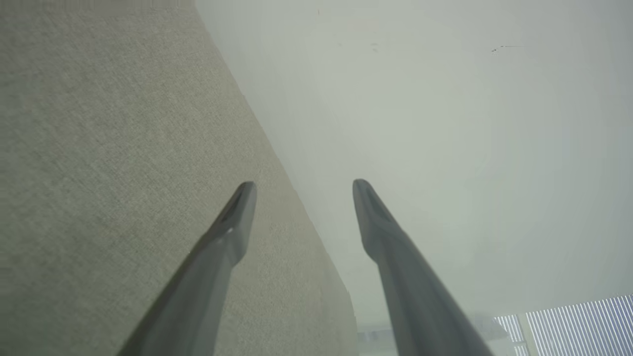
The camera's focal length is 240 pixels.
From the camera's viewpoint, the closer of the spot at 155,25 and the spot at 95,342 is the spot at 95,342.
From the lens, the spot at 222,257 is about 7 cm away.
From the lens, the spot at 387,34 is about 52 cm away.
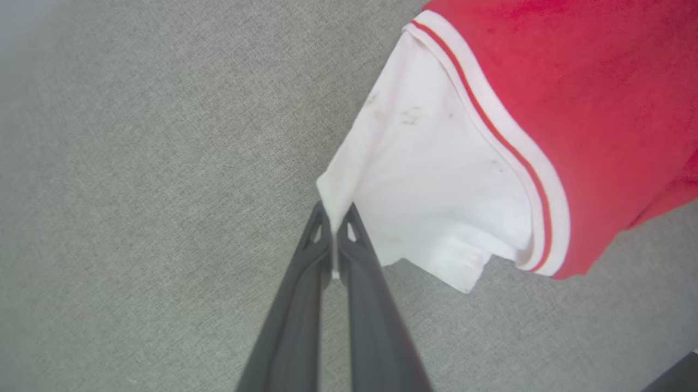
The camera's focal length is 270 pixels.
From the lens, the spot at 196,269 is about 16 cm away.
From the lens, the spot at 372,75 is about 16 cm away.
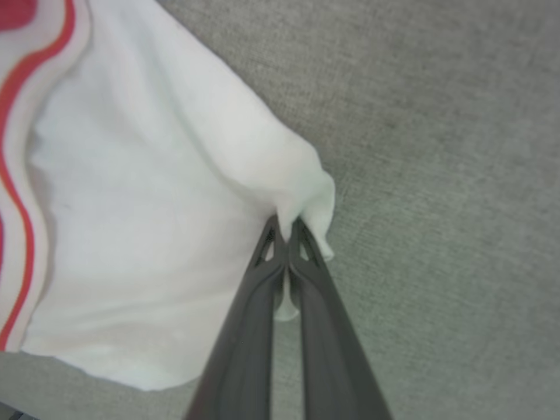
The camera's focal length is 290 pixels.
From the lens, the spot at 358,184 is about 9 cm away.
From the lens, the spot at 546,161 is about 8 cm away.
